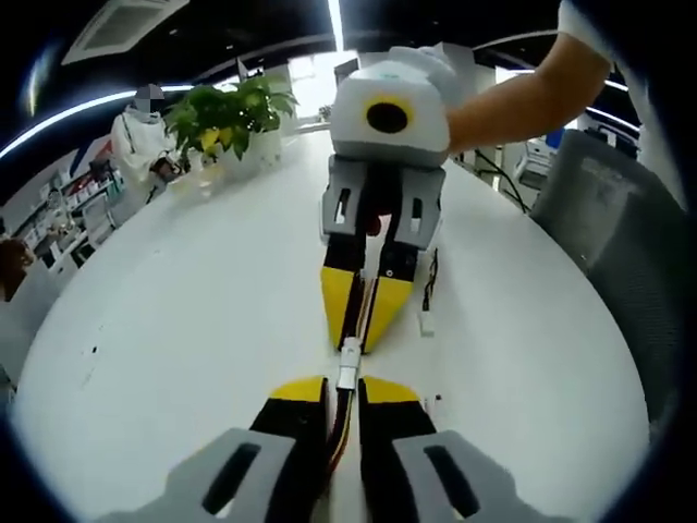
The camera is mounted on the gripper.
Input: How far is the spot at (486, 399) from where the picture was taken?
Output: 4.0 inches
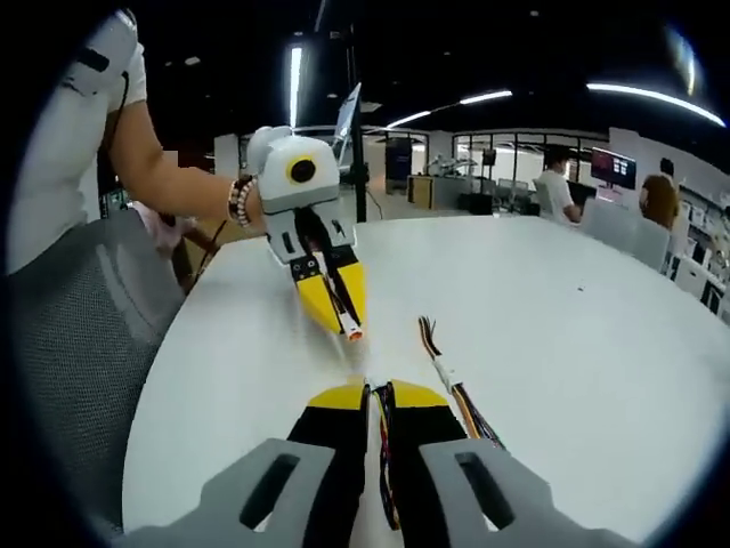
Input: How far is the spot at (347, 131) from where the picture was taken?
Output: 21.1 inches
